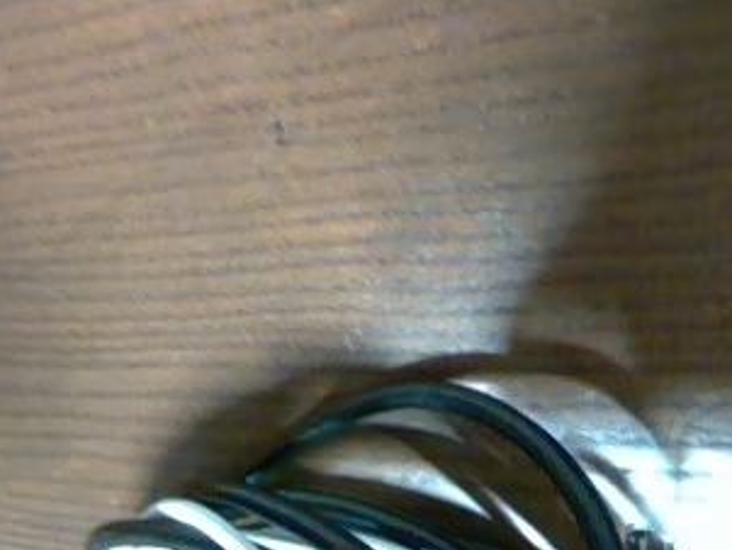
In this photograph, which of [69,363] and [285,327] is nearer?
[285,327]

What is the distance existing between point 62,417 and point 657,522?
12.1 cm

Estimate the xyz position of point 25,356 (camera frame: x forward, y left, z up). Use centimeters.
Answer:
(17.3, 7.0, -1.7)

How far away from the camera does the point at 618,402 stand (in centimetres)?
11.7

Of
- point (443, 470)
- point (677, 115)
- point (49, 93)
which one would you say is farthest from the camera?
point (49, 93)

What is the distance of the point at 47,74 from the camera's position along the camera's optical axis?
0.159m

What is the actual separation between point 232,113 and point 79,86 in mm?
34

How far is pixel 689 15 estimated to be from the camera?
0.106 meters

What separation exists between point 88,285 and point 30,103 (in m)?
0.036

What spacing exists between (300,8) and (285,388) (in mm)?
65

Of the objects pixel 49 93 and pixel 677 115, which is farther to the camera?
pixel 49 93

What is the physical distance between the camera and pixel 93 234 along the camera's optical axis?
0.525ft

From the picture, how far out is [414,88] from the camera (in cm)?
12.6

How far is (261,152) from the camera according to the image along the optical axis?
140 millimetres

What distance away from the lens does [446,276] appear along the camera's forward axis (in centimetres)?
12.8

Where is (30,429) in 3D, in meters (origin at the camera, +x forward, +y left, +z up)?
(0.176, 0.071, -0.033)

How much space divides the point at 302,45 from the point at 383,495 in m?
0.077

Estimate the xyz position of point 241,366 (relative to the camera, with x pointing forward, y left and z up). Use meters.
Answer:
(0.149, 0.022, -0.017)

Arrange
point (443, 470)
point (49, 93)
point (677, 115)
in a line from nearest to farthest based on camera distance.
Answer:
1. point (677, 115)
2. point (443, 470)
3. point (49, 93)

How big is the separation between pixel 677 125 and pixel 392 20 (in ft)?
0.154

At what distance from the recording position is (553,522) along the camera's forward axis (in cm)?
12.2

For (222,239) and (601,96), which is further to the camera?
(222,239)

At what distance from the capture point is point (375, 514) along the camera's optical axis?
5.10 inches
